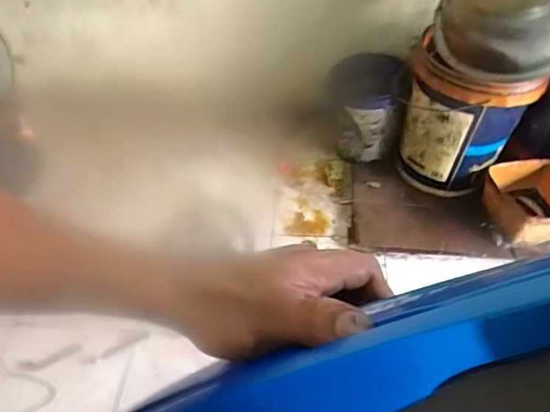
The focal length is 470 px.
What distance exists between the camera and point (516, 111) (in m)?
1.150

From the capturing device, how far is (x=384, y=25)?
1465 millimetres

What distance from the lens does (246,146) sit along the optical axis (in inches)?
72.56

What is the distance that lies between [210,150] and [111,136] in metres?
0.398

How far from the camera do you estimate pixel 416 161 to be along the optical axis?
130.0cm

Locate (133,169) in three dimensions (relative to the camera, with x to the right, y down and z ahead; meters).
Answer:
(-0.591, -0.151, 1.963)

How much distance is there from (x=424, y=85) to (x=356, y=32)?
488 mm

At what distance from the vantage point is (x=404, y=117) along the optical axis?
1261 millimetres

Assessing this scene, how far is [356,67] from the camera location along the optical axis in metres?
1.495

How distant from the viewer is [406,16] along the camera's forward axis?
139.4 centimetres

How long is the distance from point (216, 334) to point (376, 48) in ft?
4.817

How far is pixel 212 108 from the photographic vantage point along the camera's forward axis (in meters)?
1.814

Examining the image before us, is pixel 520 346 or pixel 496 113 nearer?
pixel 520 346

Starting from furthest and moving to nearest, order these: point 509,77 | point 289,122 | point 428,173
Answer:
point 289,122 → point 428,173 → point 509,77

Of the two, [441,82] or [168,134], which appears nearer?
[441,82]

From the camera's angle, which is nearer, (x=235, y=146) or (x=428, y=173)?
(x=428, y=173)

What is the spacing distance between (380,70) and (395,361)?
1405mm

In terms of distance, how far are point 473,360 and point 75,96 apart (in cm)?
184.9

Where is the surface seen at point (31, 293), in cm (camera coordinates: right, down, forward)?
(-14.2, 5.1, 27.1)

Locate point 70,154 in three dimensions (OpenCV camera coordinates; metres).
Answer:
(-0.839, -0.211, 1.921)

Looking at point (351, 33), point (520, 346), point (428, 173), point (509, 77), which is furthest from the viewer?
point (351, 33)

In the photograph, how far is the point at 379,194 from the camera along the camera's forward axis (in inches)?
53.95

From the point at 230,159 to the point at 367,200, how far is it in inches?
26.60
